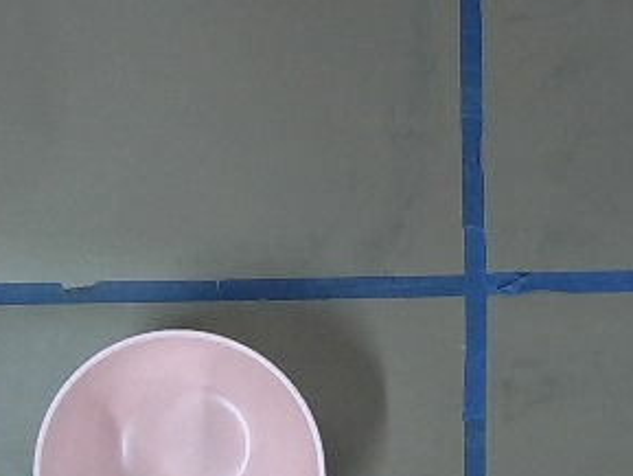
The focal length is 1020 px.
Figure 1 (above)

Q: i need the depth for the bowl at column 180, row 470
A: Maybe 46.2cm.
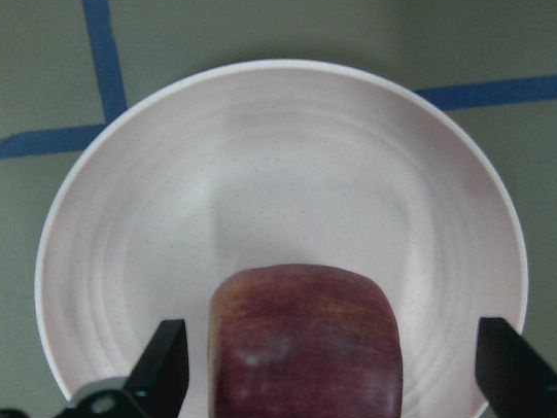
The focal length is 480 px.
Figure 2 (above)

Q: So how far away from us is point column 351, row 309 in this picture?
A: The camera is 15.3cm from point column 351, row 309.
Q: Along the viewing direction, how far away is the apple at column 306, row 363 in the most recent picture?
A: Close to 14.4cm.
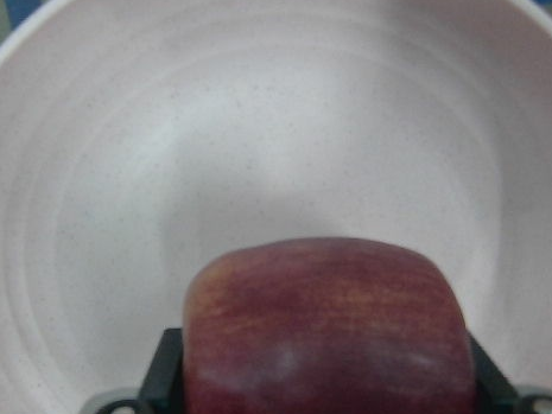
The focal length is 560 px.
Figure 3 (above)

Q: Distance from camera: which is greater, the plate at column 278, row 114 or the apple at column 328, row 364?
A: I'd go with the plate.
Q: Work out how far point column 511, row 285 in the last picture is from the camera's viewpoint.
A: The depth is 17.3cm.
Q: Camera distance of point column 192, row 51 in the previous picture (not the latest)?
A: That's 18.9cm.
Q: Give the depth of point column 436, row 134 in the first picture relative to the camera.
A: It's 45.9cm away.
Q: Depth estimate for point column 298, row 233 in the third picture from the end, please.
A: 46.2cm.
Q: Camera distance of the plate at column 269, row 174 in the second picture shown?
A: That's 19.9cm.
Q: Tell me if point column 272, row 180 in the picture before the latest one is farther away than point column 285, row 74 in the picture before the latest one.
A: Yes.
